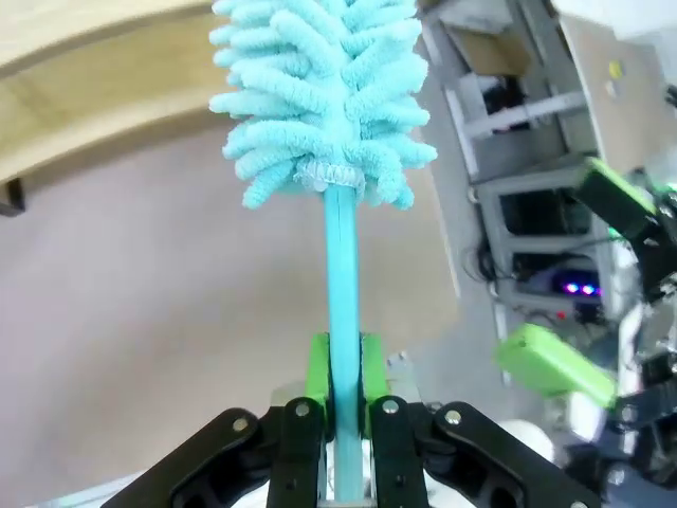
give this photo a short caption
robot gripper holding a fluffy duster
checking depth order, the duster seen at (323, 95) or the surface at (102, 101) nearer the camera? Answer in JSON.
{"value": "duster seen at (323, 95)"}
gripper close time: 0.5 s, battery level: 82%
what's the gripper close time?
the gripper close time is 0.5 s.
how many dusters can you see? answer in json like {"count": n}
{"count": 1}
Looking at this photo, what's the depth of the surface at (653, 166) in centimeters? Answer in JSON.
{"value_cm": 140.5}
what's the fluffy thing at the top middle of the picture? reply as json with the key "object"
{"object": "duster"}
